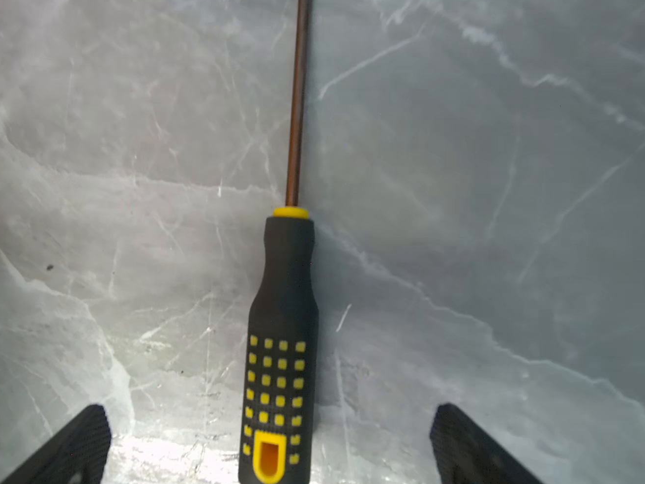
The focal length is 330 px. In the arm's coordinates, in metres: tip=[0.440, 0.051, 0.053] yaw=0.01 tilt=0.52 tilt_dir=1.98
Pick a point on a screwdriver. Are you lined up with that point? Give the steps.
Screwdriver: pixel (275, 431)
Where the gripper would land: (283, 396)
Error right in the picture ~ -0.002 m
Error up in the picture ~ -0.010 m
Picture right, in the arm's axes = (cos(yaw), sin(yaw)) = (cos(0.01), sin(0.01)) = (1.000, 0.010)
Picture up, in the arm's axes = (-sin(yaw), cos(yaw)) = (-0.010, 1.000)
Move = error right * picture right + error up * picture up = -0.002 * (1.000, 0.010) + (-0.010) * (-0.010, 1.000) = (-0.002, -0.010) m
Goal = tip + move = (0.440, 0.051) + (-0.002, -0.010) = (0.438, 0.041) m
Distance to move = sqrt((-0.002)**2 + (-0.010)**2) = 0.010 m
Lined up (within 0.02 m)? 0.010 < 0.02, so yes
